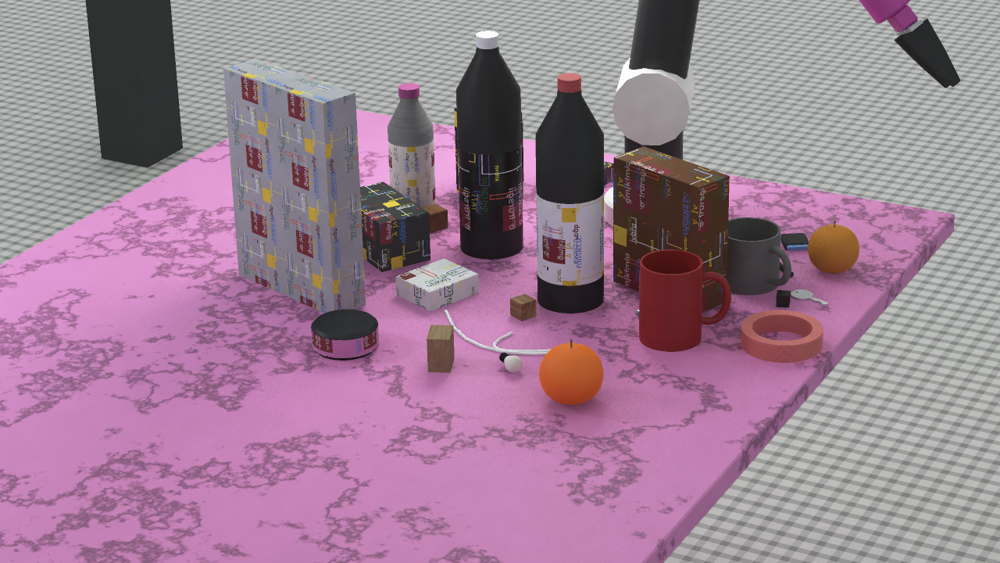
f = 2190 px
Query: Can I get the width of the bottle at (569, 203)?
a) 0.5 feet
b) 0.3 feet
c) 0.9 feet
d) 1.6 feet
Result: b
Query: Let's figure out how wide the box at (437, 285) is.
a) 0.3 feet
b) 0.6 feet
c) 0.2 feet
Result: a
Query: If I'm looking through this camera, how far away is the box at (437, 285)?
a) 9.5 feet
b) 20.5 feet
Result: a
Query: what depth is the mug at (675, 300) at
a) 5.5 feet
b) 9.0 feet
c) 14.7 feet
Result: b
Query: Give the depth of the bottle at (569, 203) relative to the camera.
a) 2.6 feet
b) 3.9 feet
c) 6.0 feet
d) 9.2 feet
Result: d
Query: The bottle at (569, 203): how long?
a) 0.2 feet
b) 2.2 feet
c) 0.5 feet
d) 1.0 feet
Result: d
